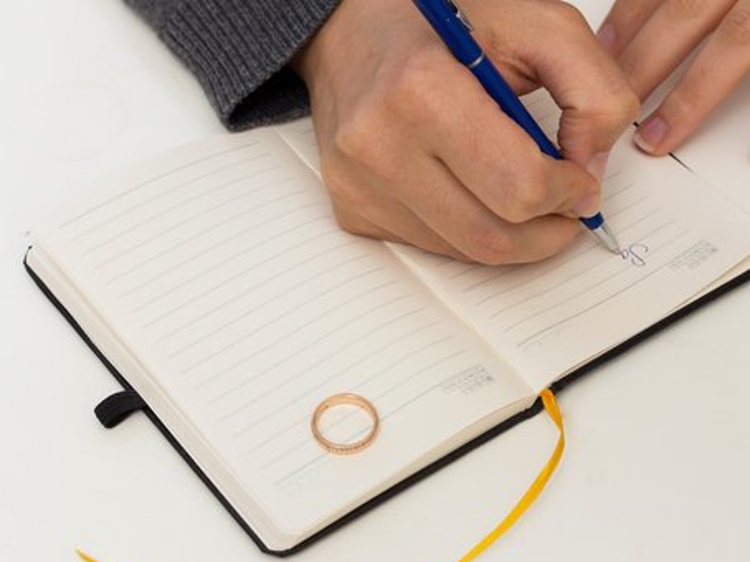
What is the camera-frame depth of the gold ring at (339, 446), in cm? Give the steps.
Edges: (310, 422), (380, 422)
True size across the line of sight: about 2.2 cm
Size in pixels = 380 - 310 = 70 px
Focal length: about 2120 px
Depth = focal length * true size / size in pixels = 2120 * 2.2 / 70 = 66.6 cm
